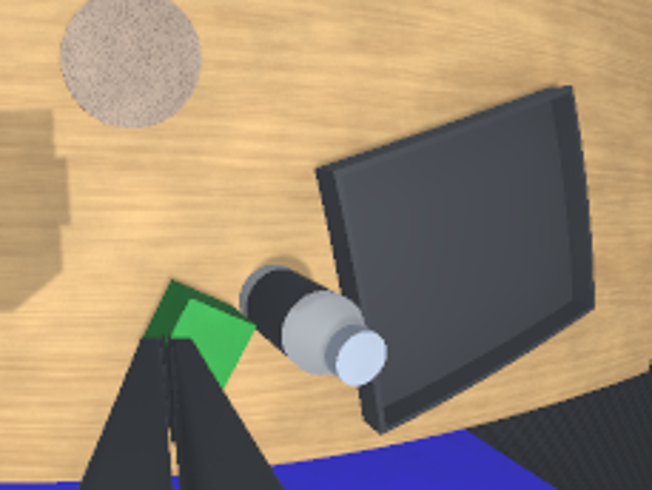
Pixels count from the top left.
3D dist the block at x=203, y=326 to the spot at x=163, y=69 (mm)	160
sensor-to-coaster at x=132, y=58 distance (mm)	347
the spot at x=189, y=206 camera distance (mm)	386
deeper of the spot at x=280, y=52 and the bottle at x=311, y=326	spot at x=280, y=52
